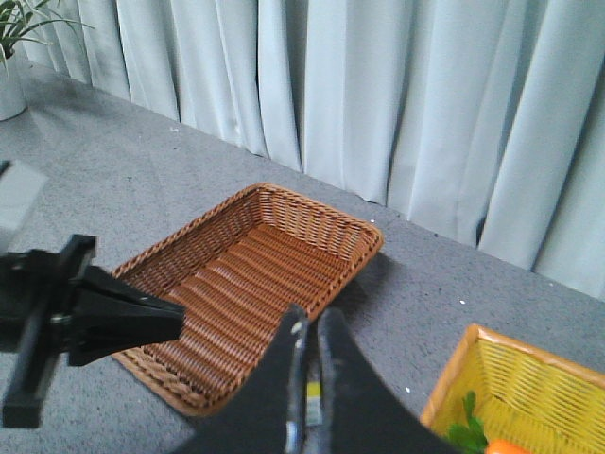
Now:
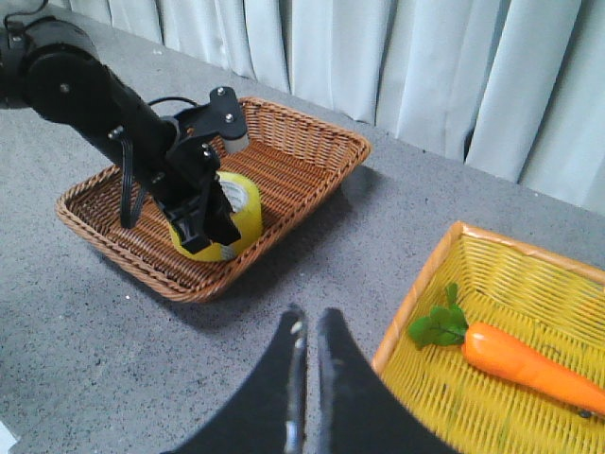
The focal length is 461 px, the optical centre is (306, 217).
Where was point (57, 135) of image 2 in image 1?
[75, 219]
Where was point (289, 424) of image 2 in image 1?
on the gripper
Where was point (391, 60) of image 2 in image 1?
[401, 147]
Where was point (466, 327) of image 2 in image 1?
[485, 444]
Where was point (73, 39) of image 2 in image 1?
moved
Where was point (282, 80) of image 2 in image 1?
[294, 160]
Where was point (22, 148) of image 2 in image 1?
[41, 233]
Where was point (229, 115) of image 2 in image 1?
moved
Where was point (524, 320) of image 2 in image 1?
[545, 430]
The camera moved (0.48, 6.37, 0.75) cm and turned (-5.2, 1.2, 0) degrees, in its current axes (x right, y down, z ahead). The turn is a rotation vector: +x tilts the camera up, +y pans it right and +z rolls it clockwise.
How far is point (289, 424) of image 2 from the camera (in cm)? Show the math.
In image 1: it moves with the camera, so can't triangulate
Depth by eye ≈ 6.8 cm
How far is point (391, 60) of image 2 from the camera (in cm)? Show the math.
In image 1: (401, 147)
Lens distortion: small
Corrected for the turn = (401, 147) rotated by (5.2, -1.2, 0) degrees = (393, 104)
Disparity in y = 104 - 60 = 44 px
Pixels from centre = 104 - 217 = -113 px
Depth = (focal length * move down - pixels from centre * move ahead) / disparity = (461 * 6.37 - (-113) * 0.75) / 44 = (2936.57 - (-84.75)) / 44 = 3021.32 / 44 = 68.7 cm
